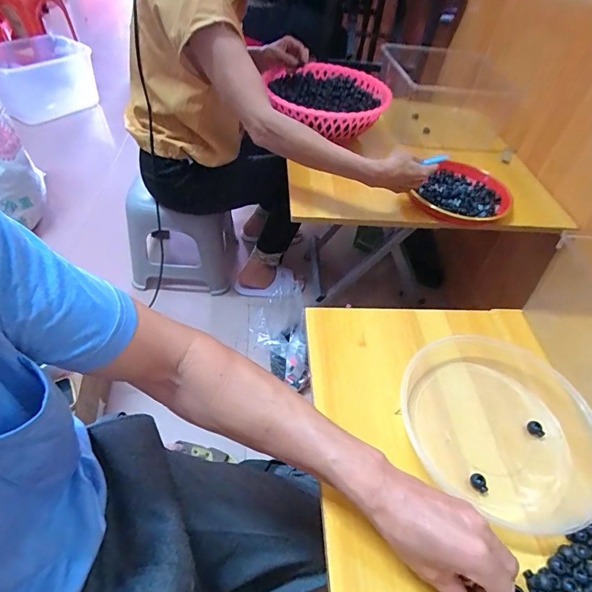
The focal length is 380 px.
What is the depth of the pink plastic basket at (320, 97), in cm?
93.7
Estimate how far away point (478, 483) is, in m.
0.415
